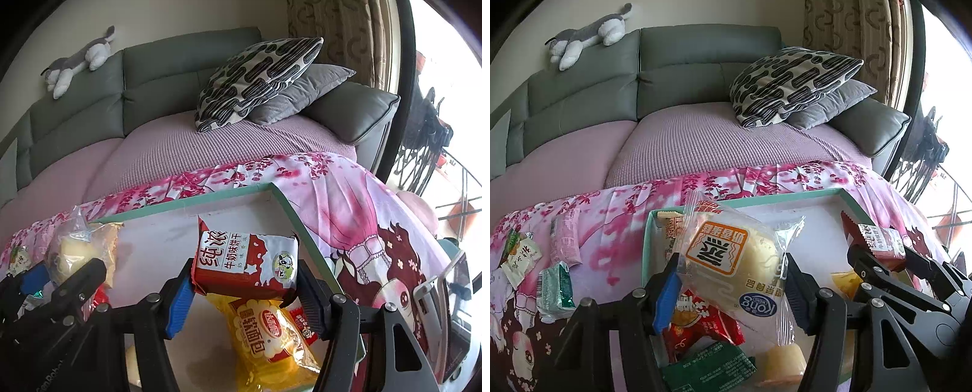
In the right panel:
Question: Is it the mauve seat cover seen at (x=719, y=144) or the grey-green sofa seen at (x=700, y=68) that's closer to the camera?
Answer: The mauve seat cover.

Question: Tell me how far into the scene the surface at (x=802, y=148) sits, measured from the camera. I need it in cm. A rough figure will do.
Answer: About 43 centimetres.

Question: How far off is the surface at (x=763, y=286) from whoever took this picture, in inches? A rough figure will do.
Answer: About 4 inches.

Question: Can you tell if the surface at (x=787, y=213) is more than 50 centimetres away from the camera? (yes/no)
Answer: No.

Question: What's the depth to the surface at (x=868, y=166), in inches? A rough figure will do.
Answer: About 19 inches.

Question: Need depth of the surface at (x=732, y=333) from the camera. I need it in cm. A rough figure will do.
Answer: About 11 centimetres.

